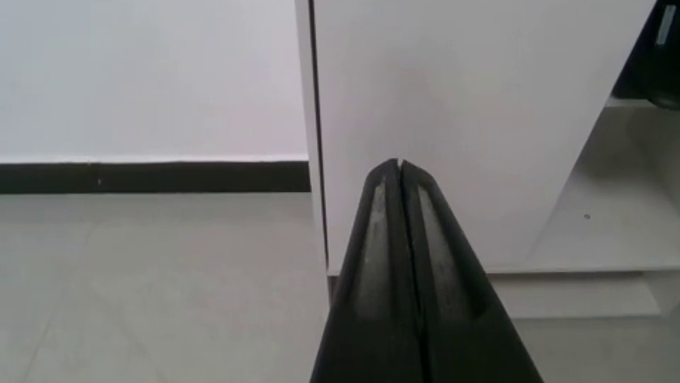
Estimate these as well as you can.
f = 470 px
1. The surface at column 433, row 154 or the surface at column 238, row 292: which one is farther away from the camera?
the surface at column 238, row 292
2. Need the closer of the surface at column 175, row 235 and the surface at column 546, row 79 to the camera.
the surface at column 546, row 79
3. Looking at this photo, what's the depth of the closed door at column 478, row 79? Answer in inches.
12.7 inches
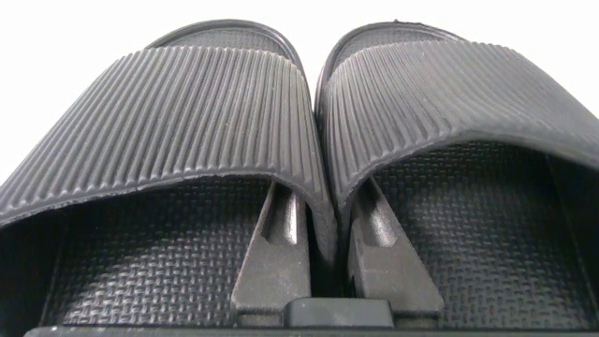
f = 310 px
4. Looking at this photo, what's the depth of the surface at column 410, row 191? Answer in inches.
4.1 inches
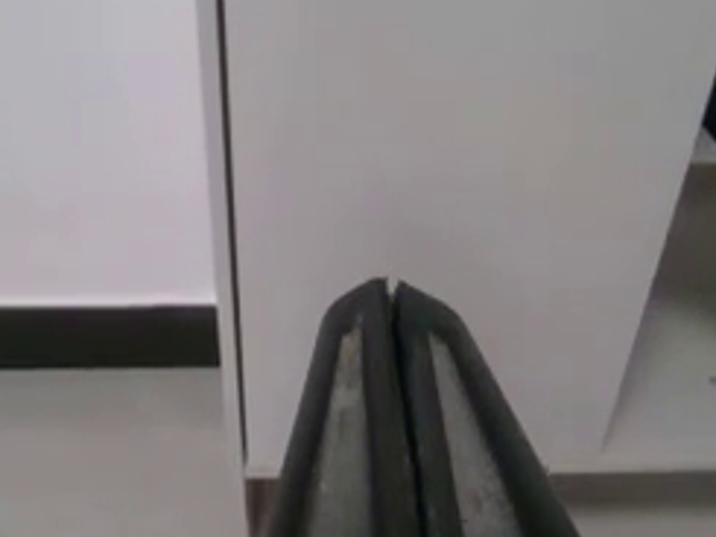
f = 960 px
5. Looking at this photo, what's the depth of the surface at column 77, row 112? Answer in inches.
26.8 inches
